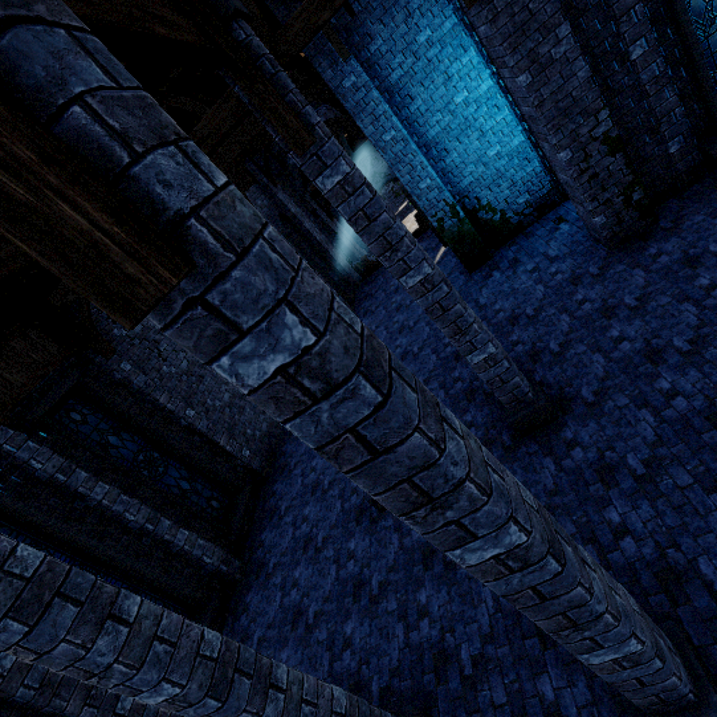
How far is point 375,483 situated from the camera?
2033 millimetres

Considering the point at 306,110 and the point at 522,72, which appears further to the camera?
the point at 522,72

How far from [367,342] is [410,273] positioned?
3.92m

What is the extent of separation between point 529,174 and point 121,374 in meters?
11.6

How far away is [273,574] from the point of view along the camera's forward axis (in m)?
9.30

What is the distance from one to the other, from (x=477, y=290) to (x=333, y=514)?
22.6 ft

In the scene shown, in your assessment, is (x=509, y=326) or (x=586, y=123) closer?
(x=586, y=123)

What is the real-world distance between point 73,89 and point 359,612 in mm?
7673

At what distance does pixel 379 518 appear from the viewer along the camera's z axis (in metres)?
8.18

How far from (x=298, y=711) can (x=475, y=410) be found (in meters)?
5.71

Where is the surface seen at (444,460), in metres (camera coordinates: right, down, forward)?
(0.40, 0.48, 1.97)

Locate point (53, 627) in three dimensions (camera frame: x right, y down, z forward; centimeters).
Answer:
(-210, 185, 301)

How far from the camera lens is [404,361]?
11649mm

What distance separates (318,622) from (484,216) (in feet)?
34.6

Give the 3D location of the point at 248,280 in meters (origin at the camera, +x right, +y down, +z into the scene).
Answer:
(-0.38, -0.28, 1.50)

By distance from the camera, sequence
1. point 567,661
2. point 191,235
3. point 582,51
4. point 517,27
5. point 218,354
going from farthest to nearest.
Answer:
point 582,51 > point 517,27 > point 567,661 > point 218,354 > point 191,235

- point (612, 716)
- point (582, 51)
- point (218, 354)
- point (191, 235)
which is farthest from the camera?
point (582, 51)

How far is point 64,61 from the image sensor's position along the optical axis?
1239 mm

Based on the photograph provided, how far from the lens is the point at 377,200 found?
5191 mm

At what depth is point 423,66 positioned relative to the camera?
32.7 feet

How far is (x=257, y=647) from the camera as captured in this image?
814cm

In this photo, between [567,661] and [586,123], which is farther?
[586,123]

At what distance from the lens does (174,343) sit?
12.6 metres
